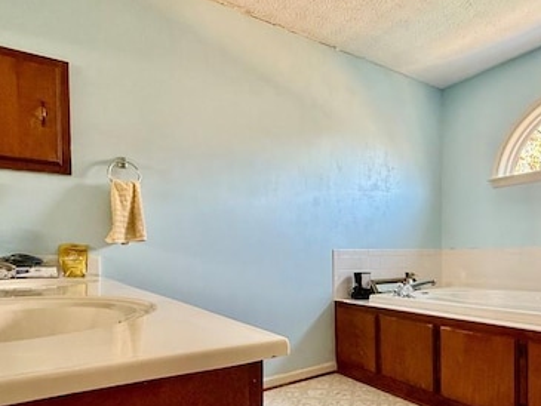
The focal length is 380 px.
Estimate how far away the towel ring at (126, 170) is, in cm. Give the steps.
Endpoints: (106, 171), (140, 171)
Actual span ≈ 19.0 cm
Span in the image = 140 - 106 = 34 px
Distance from the camera = focal length · actual span / span in the image = 380 · 19.0 / 34 = 212.4 cm
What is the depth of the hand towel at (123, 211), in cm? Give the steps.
Endpoints: (125, 180), (125, 244)
Actual span ≈ 34.9 cm
Span in the image = 244 - 180 = 64 px
Distance from the camera = focal length · actual span / span in the image = 380 · 34.9 / 64 = 207.2 cm
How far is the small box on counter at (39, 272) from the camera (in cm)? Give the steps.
Endpoints: (15, 272), (58, 271)
Actual span ≈ 19.6 cm
Span in the image = √((58 - 15)² + (272 - 271)²) = 43 px
Distance from the camera = focal length · actual span / span in the image = 380 · 19.6 / 43 = 173.2 cm
